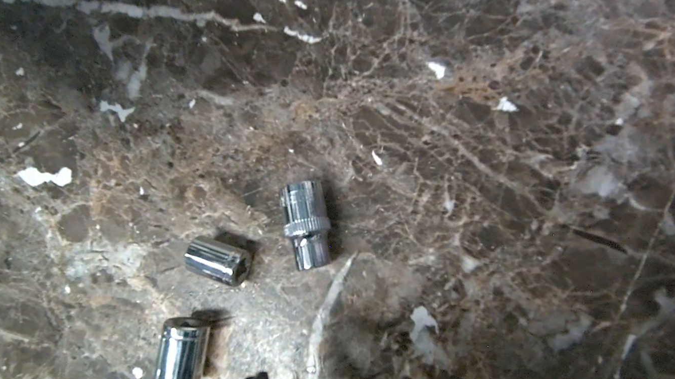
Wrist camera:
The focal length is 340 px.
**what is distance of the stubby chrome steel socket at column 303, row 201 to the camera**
~11.9 cm

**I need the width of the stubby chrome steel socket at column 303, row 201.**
~1.6 cm

